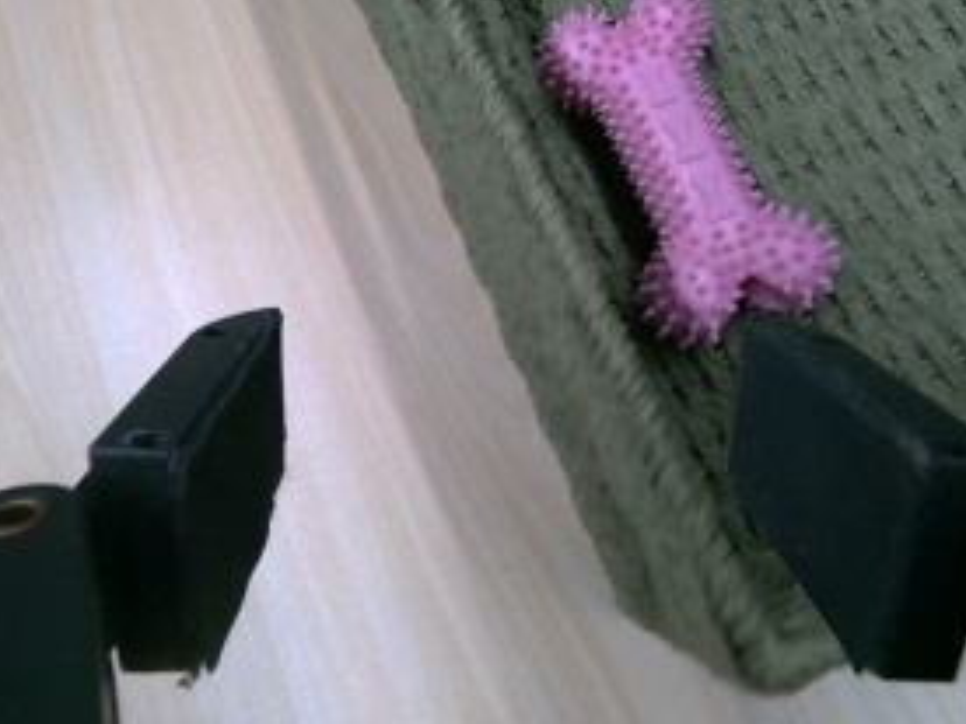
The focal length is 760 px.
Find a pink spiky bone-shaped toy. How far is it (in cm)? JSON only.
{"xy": [747, 250], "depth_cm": 22.0}
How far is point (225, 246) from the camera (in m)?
0.276
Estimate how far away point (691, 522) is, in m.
0.110
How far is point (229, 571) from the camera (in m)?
0.079
